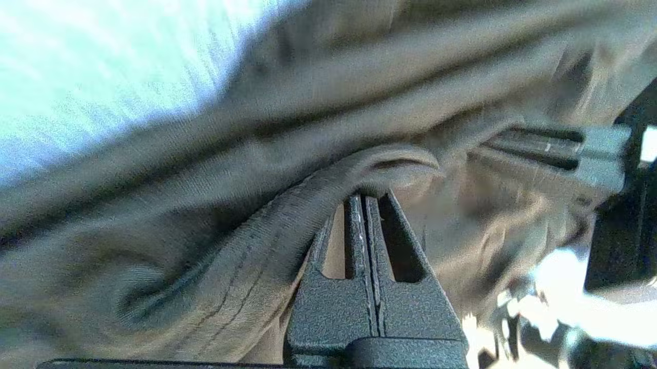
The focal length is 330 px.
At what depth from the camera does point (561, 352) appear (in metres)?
0.49

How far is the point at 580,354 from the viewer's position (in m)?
0.47

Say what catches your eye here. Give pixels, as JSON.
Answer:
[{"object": "T-shirt", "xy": [179, 215]}]

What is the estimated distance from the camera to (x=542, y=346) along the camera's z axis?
0.51 meters

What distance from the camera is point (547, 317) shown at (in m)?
0.51

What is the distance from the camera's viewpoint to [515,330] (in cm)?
54.1
